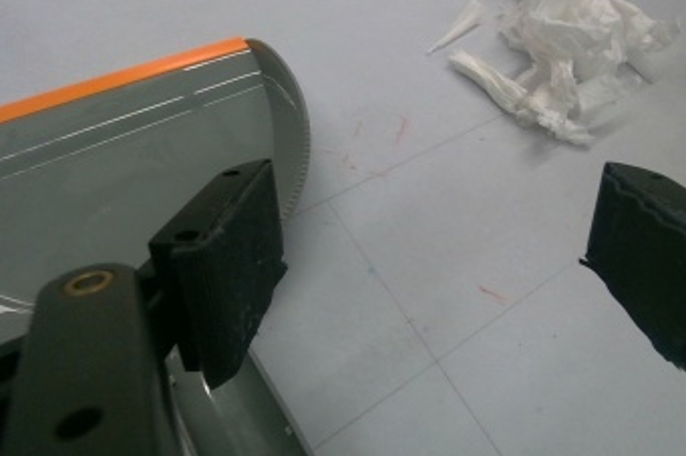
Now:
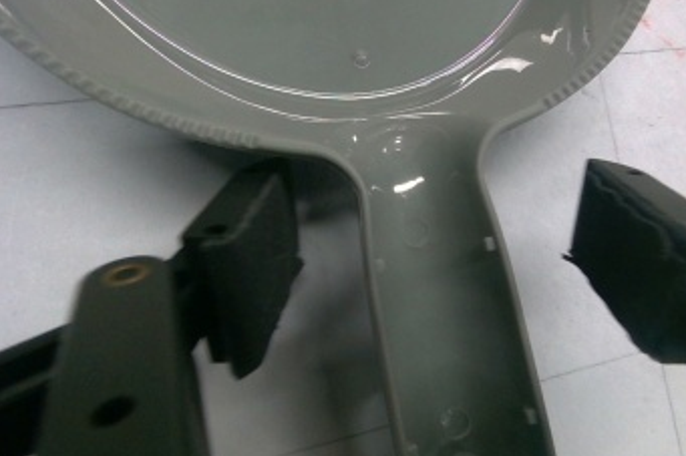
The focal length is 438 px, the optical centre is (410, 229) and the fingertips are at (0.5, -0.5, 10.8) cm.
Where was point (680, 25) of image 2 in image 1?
[378, 159]
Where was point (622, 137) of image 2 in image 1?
[361, 239]
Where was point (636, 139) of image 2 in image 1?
[372, 236]
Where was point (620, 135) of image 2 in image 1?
[359, 238]
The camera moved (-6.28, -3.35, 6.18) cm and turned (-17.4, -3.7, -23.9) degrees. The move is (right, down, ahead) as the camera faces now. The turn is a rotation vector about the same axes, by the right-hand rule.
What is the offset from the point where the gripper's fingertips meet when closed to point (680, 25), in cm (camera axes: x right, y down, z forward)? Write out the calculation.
In image 1: (378, 159)
Lens distortion: small
With the camera's turn undone = (378, 159) rotated by (17.4, 3.7, 23.9) degrees = (468, 13)
Shift in x = 468 - 680 = -212 px
Pixels from centre = 468 - 410 = 58 px
Depth = (focal length × move right - pixels from centre × move ahead) / shift = (438 × (-6.28) - 58 × 6.18) / (-212) = (-2750.64 - 358.44) / (-212) = -3109.08 / (-212) = 14.7 cm
Right of the camera = (x - centre x) × depth / focal length = (680 - 410) × 14.7 / 438 = 9.1 cm
Down from the camera = (y - centre y) × depth / focal length = (25 - 229) × 14.7 / 438 = -6.8 cm
Offset = (right, down, depth) - fingertips = (9.1, -6.8, 14.7) - (0.5, -0.5, 10.8) = (8.6, -6.3, 3.9) cm
Between the fingers? no
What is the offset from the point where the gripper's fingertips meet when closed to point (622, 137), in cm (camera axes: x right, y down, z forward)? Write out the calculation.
In image 1: (361, 239)
Lens distortion: small
With the camera's turn undone = (361, 239) rotated by (17.4, 3.7, 23.9) degrees = (416, 91)
Shift in x = 416 - 622 = -206 px
Pixels from centre = 416 - 410 = 6 px
Depth = (focal length × move right - pixels from centre × move ahead) / shift = (438 × (-6.28) - 6 × 6.18) / (-206) = (-2750.64 - 37.08) / (-206) = -2787.72 / (-206) = 13.5 cm
Right of the camera = (x - centre x) × depth / focal length = (622 - 410) × 13.5 / 438 = 6.5 cm
Down from the camera = (y - centre y) × depth / focal length = (137 - 229) × 13.5 / 438 = -2.8 cm
Offset = (right, down, depth) - fingertips = (6.5, -2.8, 13.5) - (0.5, -0.5, 10.8) = (6.0, -2.3, 2.7) cm
Between the fingers? no
